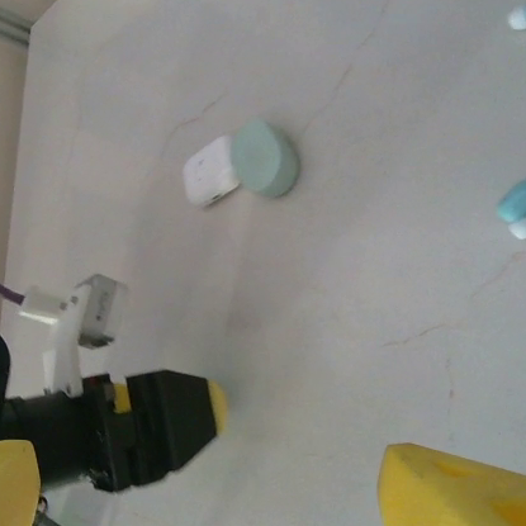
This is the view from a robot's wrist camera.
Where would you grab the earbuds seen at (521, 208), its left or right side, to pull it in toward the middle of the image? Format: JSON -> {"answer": "left"}
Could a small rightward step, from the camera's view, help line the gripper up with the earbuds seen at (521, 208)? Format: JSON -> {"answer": "yes"}
